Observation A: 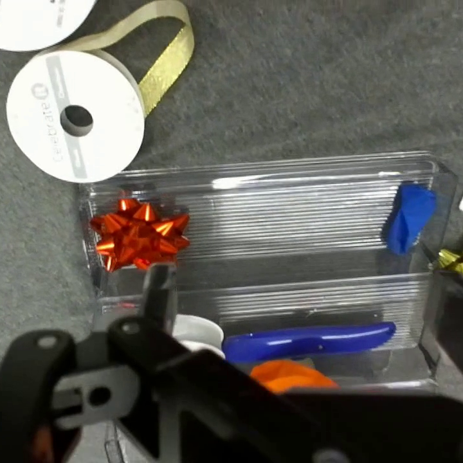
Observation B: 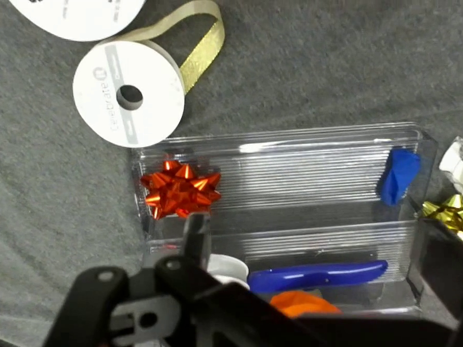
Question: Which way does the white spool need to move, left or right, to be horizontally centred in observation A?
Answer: right

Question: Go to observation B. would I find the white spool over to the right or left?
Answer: left

